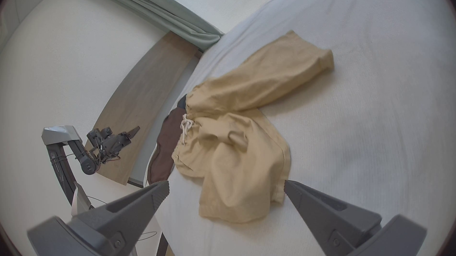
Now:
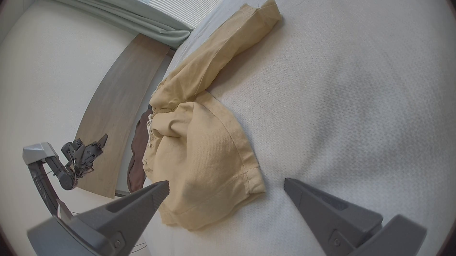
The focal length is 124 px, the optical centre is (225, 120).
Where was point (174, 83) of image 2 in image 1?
[227, 94]
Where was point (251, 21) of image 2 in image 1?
[313, 66]
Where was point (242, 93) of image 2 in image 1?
[297, 119]
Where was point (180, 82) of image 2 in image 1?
[235, 95]
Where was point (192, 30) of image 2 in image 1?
[222, 35]
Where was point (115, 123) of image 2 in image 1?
[138, 114]
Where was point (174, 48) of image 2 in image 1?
[201, 50]
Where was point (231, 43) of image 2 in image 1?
[295, 79]
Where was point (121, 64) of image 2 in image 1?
[150, 58]
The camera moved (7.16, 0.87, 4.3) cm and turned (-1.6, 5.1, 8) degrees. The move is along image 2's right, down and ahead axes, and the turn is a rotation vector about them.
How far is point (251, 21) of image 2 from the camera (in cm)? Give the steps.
Match in image 1: (313, 66)
Lens distortion: too large to triangulate
Estimated depth ≈ 11.0 cm
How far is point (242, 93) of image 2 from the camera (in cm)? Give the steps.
Match in image 1: (297, 119)
Lens distortion: too large to triangulate
Estimated depth ≈ 13.3 cm
